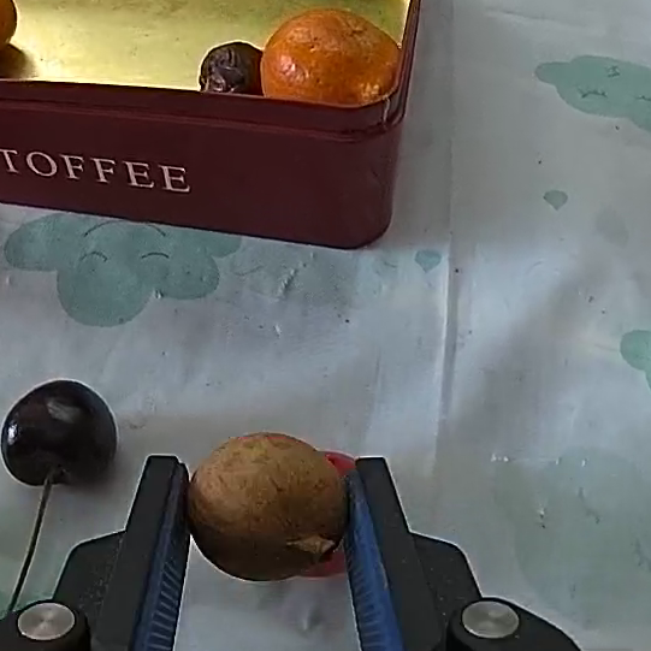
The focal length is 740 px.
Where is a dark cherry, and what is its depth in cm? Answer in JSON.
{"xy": [58, 435], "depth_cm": 16.1}
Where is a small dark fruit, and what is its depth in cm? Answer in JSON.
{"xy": [229, 67], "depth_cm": 21.6}
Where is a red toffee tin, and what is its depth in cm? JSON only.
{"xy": [88, 173], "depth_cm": 20.9}
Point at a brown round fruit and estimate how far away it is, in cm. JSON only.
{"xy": [268, 504], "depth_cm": 10.9}
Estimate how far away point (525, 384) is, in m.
0.18
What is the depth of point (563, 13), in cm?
28.4
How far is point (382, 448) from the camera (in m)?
0.18
